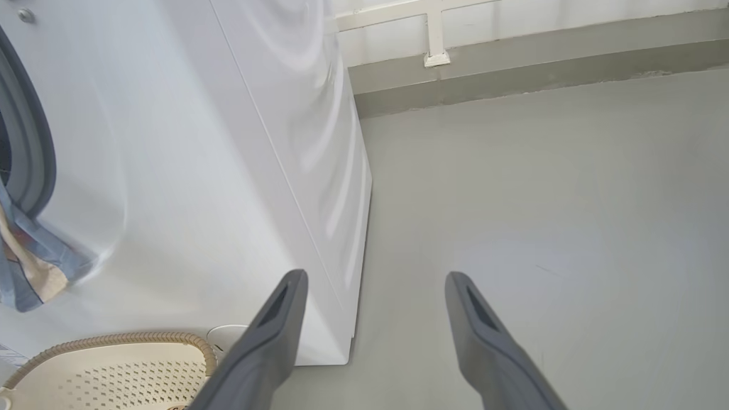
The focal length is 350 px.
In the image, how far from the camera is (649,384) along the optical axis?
31.5cm

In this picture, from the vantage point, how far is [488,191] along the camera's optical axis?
1.899ft

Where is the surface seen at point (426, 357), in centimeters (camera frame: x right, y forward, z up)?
(7.1, 39.0, -17.5)

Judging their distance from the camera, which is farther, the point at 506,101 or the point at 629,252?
the point at 506,101

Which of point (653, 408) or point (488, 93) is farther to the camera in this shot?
point (488, 93)

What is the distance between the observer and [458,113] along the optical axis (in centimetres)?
78.1

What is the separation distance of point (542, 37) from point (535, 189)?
19.55 inches

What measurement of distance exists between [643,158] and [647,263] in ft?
0.732

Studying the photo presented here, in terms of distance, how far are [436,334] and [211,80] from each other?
353mm

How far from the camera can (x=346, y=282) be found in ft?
1.377

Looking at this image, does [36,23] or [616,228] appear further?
[616,228]

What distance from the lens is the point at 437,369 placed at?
376 mm

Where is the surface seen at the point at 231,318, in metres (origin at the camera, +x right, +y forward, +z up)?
(-0.133, 0.346, -0.115)

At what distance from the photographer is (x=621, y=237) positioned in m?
0.450

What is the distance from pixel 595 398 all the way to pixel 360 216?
13.75 inches

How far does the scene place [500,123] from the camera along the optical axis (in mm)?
714

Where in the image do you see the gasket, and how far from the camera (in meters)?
(36, 160), 0.256 meters

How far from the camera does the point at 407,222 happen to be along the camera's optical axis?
57.0 centimetres
